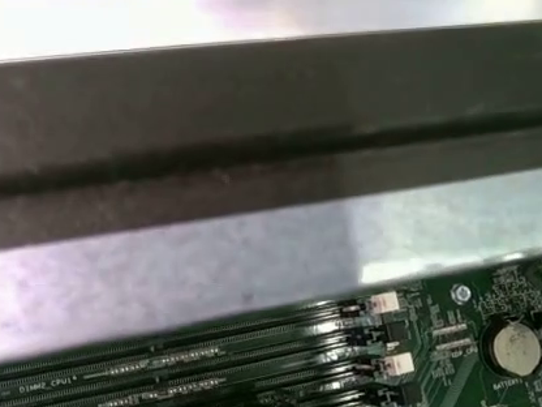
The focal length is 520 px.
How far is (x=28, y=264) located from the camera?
3.1 centimetres

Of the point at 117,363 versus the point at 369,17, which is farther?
the point at 369,17

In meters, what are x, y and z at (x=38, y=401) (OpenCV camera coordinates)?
(-0.075, 0.064, 0.159)

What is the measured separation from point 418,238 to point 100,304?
2.2cm

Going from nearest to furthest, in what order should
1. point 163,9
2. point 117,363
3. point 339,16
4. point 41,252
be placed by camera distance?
point 41,252, point 117,363, point 163,9, point 339,16

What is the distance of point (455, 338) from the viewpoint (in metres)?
0.20

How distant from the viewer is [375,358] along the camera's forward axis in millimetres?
181

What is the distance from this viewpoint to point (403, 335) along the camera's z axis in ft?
0.58

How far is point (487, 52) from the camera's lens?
4.1 cm

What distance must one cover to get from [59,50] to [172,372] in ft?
0.44

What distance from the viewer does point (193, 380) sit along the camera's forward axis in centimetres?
17.2

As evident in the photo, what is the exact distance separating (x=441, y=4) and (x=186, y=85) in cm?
25.5

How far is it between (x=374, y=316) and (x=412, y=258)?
151mm

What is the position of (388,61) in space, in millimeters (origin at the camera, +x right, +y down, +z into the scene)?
(9, -10, 39)

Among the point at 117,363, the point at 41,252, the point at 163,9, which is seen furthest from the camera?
the point at 163,9

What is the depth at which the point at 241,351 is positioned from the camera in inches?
7.01

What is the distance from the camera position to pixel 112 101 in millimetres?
33

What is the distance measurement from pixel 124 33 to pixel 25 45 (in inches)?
1.57

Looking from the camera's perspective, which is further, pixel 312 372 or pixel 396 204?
pixel 312 372

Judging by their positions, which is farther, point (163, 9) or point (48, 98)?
point (163, 9)

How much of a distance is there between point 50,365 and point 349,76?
15.7 centimetres

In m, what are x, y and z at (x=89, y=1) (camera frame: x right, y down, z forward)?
(-0.076, -0.084, 0.213)

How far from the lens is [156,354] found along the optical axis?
17.1 centimetres
